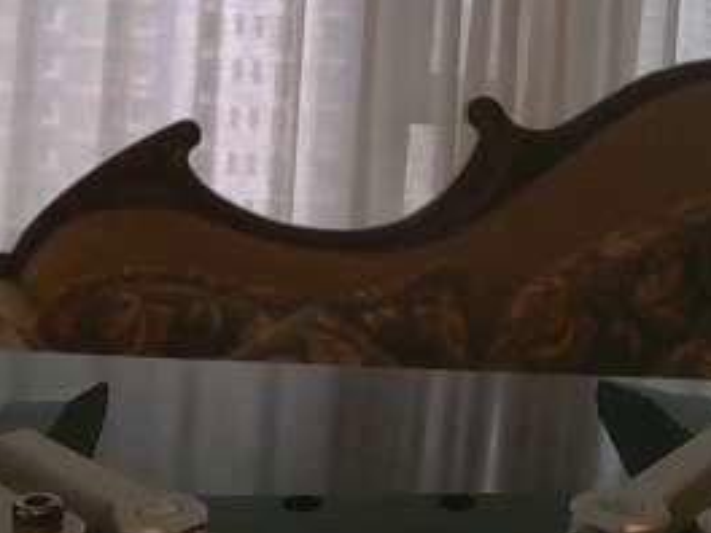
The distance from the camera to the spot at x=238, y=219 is 1.90 metres.
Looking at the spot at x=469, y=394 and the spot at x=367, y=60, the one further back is the spot at x=367, y=60.
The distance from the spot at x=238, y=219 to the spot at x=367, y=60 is 0.76 metres.
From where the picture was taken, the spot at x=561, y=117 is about 2.57 metres away.
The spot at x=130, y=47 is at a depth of 2.41 metres.
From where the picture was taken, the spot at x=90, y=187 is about 1.87 metres away.
